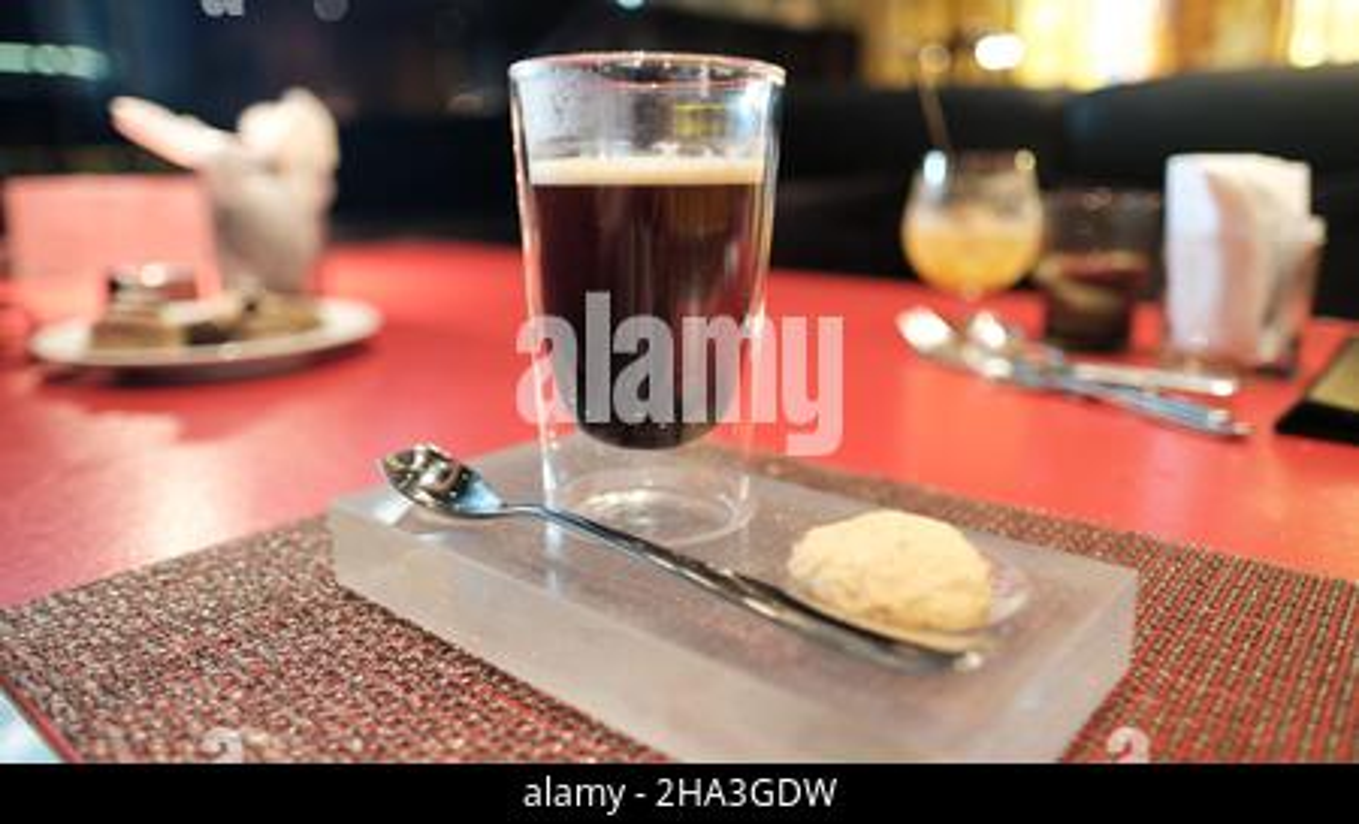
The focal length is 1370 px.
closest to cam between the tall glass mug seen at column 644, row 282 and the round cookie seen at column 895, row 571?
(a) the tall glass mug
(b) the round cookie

b

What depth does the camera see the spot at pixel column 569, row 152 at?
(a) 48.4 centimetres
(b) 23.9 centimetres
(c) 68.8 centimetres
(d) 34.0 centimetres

d

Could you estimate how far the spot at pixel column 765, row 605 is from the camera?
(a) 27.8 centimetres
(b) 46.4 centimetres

a

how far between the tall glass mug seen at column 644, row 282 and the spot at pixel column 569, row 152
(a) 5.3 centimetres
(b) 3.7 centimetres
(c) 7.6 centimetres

b

